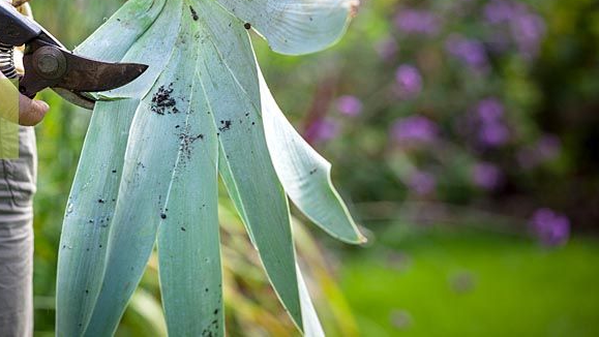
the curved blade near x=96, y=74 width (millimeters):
17
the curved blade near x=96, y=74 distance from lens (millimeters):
765
